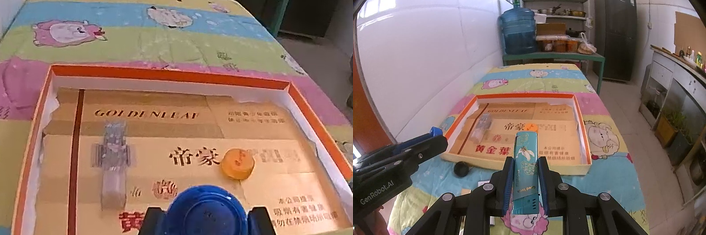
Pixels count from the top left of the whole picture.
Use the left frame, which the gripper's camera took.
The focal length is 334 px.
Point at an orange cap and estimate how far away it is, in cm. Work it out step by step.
Pixel: (237, 162)
Edge pixels: (223, 156), (253, 170)
Size in the image = √((253 - 223)² + (170 - 156)²) = 33 px
True size ≈ 3.1 cm
Distance = focal length × true size / size in the image = 334 × 3.1 / 33 = 31.4 cm
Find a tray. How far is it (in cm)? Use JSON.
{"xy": [25, 186], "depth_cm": 21.7}
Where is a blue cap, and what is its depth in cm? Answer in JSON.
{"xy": [207, 224], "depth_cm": 12.1}
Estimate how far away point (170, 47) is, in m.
0.496
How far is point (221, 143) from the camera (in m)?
0.336
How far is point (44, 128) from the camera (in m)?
0.291
